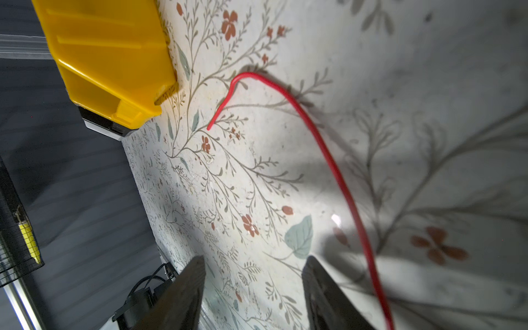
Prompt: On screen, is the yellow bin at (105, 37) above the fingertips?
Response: yes

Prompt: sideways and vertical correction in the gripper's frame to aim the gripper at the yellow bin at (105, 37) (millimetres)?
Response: 103 mm to the left, then 102 mm up

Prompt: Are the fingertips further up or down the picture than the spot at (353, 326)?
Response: up

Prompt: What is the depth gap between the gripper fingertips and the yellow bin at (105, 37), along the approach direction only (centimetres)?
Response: 9.3 cm

